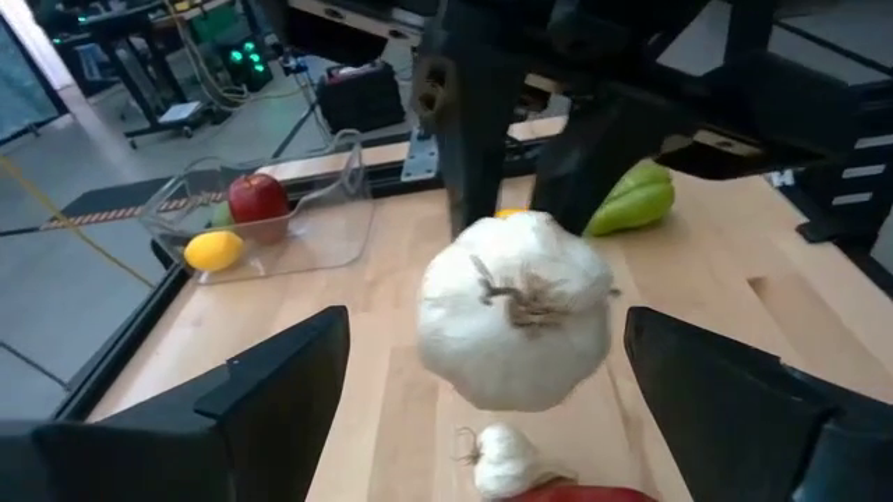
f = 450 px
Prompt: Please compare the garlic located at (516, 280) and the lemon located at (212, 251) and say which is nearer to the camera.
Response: the garlic

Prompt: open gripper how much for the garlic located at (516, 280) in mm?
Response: about 42 millimetres

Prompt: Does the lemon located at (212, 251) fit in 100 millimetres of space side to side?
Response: yes

